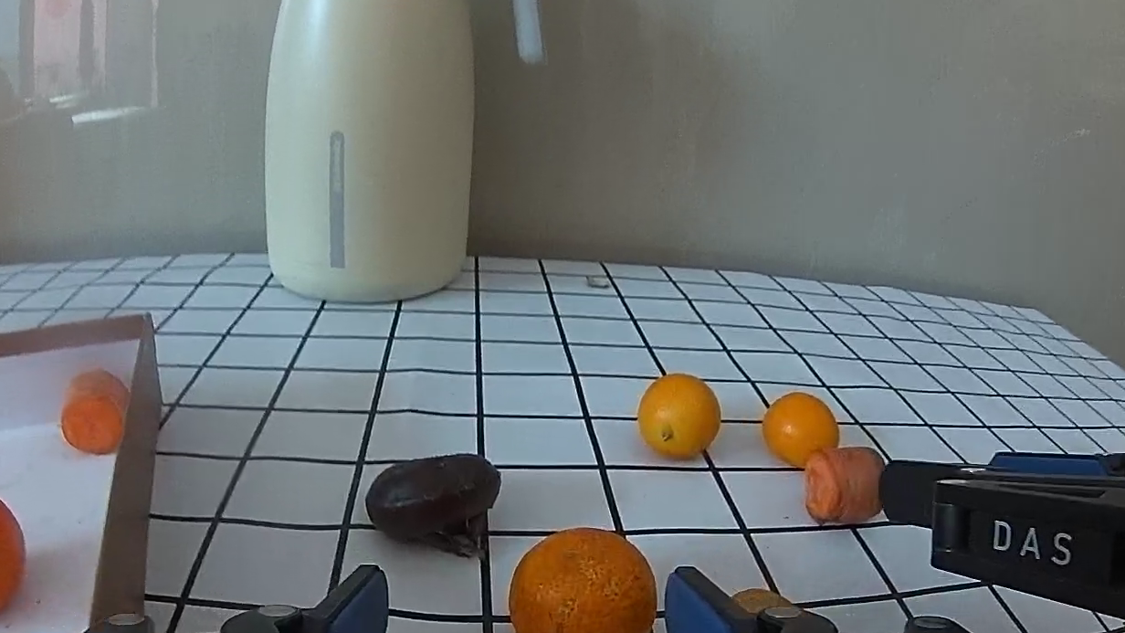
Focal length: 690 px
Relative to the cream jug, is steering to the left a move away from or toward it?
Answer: toward
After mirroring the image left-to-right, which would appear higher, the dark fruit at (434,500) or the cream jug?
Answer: the cream jug
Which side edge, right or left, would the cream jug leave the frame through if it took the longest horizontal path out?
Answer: right
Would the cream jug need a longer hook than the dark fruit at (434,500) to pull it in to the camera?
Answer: yes
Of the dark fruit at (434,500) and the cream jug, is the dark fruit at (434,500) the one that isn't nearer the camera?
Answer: no
